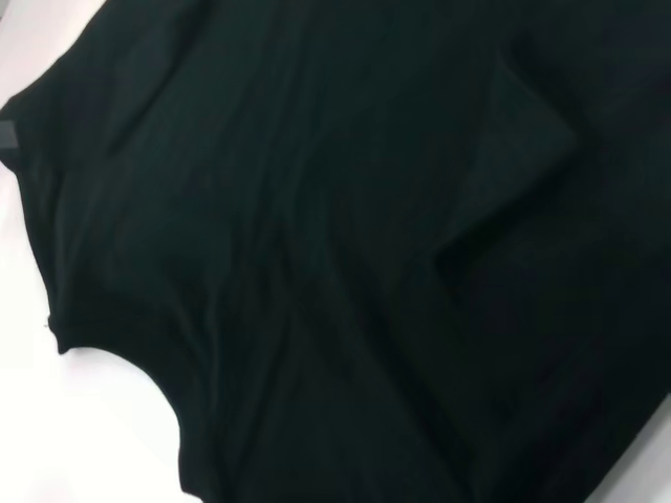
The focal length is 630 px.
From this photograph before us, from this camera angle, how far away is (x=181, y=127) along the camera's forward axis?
38.3 cm

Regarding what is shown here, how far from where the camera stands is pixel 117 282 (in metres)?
0.37

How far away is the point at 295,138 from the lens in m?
0.32

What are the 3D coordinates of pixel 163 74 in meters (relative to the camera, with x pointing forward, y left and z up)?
(0.414, 0.116, 0.115)

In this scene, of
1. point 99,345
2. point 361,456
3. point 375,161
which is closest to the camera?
point 361,456

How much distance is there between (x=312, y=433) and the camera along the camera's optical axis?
0.25 m

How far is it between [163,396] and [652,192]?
9.46 inches

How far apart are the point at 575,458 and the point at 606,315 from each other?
4.5cm

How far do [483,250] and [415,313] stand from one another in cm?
3.5

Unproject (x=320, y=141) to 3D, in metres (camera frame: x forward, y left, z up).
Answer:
(0.302, 0.010, 0.053)

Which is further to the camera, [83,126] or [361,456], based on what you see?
[83,126]

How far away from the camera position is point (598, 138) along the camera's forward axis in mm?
216

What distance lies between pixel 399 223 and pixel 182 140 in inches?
6.96

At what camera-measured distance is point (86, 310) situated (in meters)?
0.38

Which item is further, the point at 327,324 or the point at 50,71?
the point at 50,71

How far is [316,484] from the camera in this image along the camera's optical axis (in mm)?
246

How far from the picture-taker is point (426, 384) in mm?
229

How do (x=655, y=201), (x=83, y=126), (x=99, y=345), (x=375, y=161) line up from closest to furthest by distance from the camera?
(x=655, y=201) < (x=375, y=161) < (x=99, y=345) < (x=83, y=126)

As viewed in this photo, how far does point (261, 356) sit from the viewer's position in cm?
28.5

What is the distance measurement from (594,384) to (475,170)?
3.55 inches

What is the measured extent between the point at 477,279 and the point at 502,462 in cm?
6.3

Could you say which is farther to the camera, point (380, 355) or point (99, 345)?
point (99, 345)

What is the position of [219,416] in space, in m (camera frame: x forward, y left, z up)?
(0.289, 0.055, -0.074)
